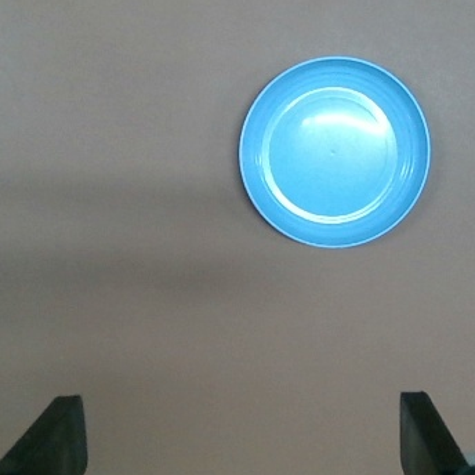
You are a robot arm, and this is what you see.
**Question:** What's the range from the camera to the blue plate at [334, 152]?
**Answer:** roughly 571 mm

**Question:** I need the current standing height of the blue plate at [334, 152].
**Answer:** roughly 19 mm

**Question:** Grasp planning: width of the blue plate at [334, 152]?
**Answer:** roughly 198 mm

